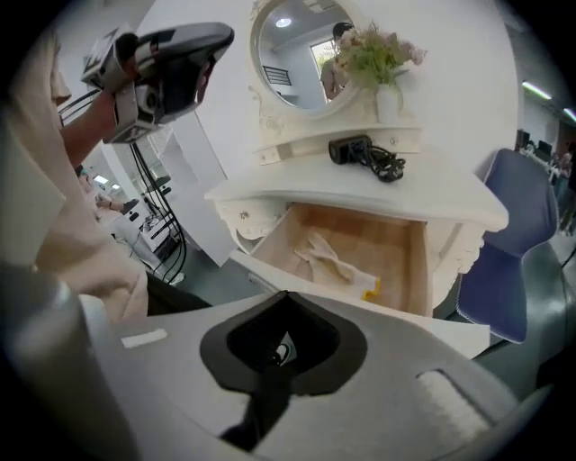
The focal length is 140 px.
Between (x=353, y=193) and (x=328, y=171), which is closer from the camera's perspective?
(x=353, y=193)

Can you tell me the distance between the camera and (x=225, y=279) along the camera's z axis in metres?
1.298

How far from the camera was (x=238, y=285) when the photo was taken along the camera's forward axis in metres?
1.193

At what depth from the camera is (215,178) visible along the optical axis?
1.125 metres

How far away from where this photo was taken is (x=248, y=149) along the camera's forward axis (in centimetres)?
79.8

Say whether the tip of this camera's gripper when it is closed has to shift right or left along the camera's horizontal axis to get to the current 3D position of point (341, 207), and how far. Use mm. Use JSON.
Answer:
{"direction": "right", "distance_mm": 107}

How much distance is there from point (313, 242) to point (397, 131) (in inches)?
16.28

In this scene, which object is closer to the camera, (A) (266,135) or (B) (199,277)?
(A) (266,135)

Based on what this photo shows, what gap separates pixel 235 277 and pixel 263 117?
52.93 inches

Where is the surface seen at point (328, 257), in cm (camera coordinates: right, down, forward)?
(9.3, 6.8, 29.7)

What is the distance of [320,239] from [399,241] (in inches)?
7.52

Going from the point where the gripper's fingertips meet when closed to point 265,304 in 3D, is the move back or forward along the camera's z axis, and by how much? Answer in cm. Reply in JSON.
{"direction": "back", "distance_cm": 2.3}

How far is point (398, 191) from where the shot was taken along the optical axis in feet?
0.624

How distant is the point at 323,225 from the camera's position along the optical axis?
0.386 meters

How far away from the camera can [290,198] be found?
12.53 inches

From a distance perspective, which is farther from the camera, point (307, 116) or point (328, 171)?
point (307, 116)

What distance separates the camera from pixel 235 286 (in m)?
1.197

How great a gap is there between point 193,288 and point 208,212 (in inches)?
37.47

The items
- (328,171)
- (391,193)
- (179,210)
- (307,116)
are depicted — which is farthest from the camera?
(179,210)

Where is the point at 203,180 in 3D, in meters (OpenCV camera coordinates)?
(-0.726, -0.403, 1.033)

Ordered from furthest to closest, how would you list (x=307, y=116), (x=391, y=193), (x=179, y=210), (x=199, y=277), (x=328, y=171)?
(x=199, y=277) → (x=179, y=210) → (x=307, y=116) → (x=328, y=171) → (x=391, y=193)

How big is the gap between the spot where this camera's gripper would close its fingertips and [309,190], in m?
0.230

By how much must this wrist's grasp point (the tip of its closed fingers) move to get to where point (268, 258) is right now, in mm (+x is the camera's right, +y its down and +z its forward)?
(-38, 21, 202)

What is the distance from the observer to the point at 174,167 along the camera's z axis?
1227 mm

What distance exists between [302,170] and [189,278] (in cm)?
190.5

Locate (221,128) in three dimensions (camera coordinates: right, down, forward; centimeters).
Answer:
(-47.2, -70.8, 79.0)

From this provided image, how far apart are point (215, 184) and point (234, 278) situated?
937 mm
